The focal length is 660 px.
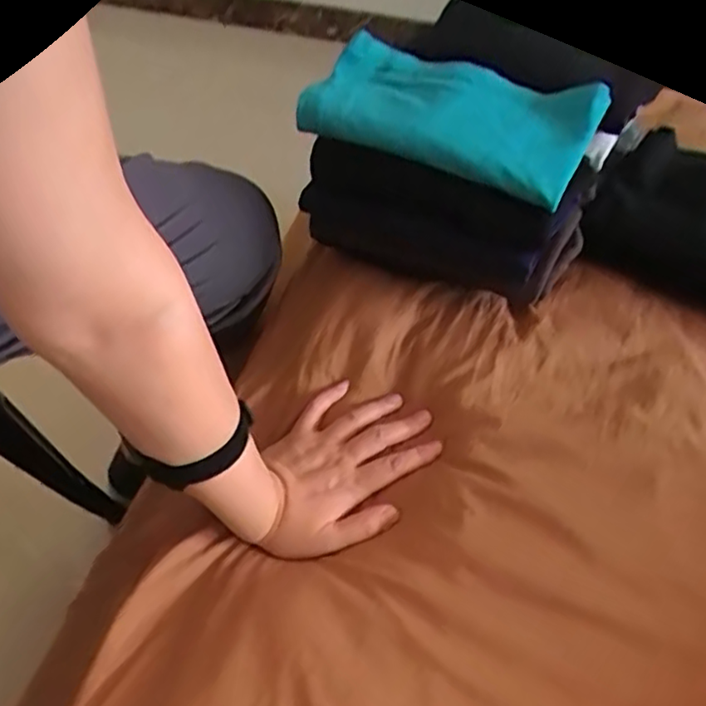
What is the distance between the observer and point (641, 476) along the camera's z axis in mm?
501

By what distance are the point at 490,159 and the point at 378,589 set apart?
0.352 meters

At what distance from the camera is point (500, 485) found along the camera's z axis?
0.509 metres

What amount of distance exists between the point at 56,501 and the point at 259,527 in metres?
0.786

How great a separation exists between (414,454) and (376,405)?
6.0 centimetres

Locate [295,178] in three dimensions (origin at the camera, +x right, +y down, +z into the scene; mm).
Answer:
(-69, -210, 797)

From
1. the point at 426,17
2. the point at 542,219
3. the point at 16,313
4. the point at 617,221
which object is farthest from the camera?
the point at 426,17

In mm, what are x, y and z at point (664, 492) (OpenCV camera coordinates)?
(231, 104, 492)

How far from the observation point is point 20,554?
1.125 m

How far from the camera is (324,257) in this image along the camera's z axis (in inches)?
26.31

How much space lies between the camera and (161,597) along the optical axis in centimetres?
49.4

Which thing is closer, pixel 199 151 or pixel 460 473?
pixel 460 473

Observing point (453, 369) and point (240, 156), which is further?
point (240, 156)

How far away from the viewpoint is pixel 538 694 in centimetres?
40.9

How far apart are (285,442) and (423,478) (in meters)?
0.119

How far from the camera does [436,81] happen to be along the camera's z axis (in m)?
0.602

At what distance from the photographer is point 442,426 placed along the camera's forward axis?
564 millimetres

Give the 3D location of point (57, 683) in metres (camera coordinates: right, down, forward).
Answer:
(-0.241, 0.269, 0.542)

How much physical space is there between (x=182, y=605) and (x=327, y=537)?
117 mm

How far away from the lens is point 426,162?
546 mm

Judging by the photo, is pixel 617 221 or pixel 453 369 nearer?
pixel 453 369

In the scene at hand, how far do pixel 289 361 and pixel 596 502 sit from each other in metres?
0.300

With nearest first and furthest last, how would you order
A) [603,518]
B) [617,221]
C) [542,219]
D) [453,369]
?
[603,518], [542,219], [453,369], [617,221]
